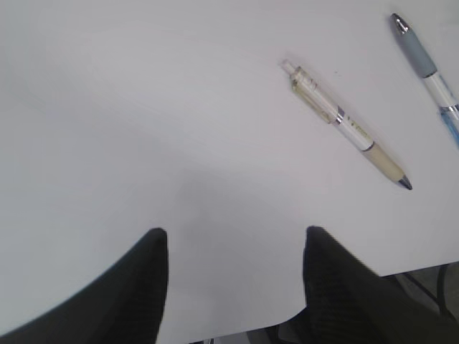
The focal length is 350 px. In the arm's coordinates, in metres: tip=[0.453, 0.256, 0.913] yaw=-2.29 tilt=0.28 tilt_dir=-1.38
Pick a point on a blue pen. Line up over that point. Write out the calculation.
Blue pen: at (418, 56)
Spot straight below the gripper: (199, 172)
Gap right in the picture ≈ 0.170 m
Gap up in the picture ≈ 0.089 m
Picture right, in the arm's axes = (cos(yaw), sin(yaw)) = (cos(-2.29), sin(-2.29)) = (-0.659, -0.752)
Picture up, in the arm's axes = (-sin(yaw), cos(yaw)) = (0.752, -0.659)
Move = gap right × picture right + gap up × picture up = 0.170 × (-0.659, -0.752) + 0.089 × (0.752, -0.659) = (-0.045, -0.186) m
Target = tip + move = (0.453, 0.256) + (-0.045, -0.186) = (0.408, 0.070) m
Length of the move = √((-0.045)² + (-0.186)²) = 0.191 m
Lined up before the move (within 0.02 m)? 0.191 ≥ 0.02, so no
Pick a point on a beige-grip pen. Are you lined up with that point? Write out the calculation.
Beige-grip pen: at (305, 86)
Spot straight below the gripper: (199, 172)
Gap right in the picture ≈ 0.078 m
Gap up in the picture ≈ 0.066 m
Picture right, in the arm's axes = (cos(yaw), sin(yaw)) = (cos(-2.29), sin(-2.29)) = (-0.659, -0.752)
Picture up, in the arm's axes = (-sin(yaw), cos(yaw)) = (0.752, -0.659)
Move = gap right × picture right + gap up × picture up = 0.078 × (-0.659, -0.752) + 0.066 × (0.752, -0.659) = (-0.002, -0.102) m
Target = tip + move = (0.453, 0.256) + (-0.002, -0.102) = (0.451, 0.154) m
Length of the move = √((-0.002)² + (-0.102)²) = 0.102 m
Lined up (within 0.02 m)? 0.102 ≥ 0.02, so no
